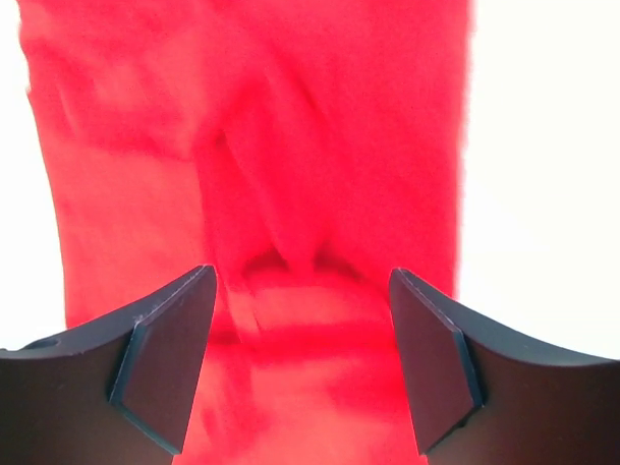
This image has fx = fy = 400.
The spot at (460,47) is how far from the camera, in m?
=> 0.219 m.
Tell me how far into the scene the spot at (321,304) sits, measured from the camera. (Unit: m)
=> 0.238 m.
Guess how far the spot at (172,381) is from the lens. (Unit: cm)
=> 10.4 cm.
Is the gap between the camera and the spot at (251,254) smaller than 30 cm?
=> Yes.
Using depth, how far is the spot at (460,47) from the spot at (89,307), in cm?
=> 26.9 cm.
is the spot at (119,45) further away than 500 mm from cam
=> No.
